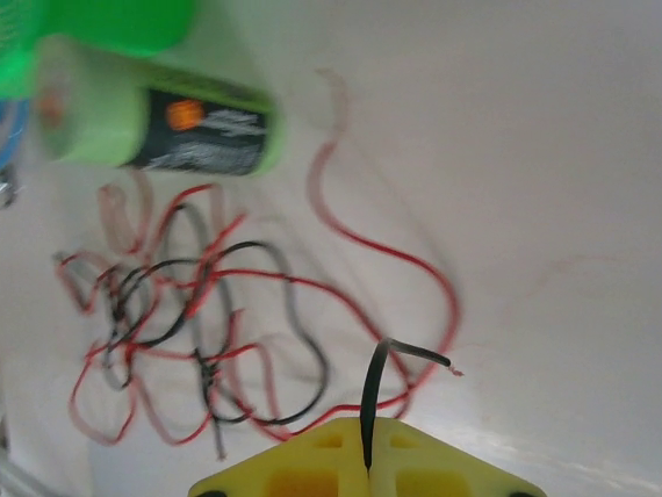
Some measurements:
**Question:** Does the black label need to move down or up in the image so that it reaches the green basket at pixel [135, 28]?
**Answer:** up

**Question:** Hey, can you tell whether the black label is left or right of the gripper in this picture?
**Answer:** left

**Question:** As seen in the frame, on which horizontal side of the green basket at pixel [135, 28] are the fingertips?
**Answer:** right

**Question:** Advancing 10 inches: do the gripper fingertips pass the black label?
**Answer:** Yes.

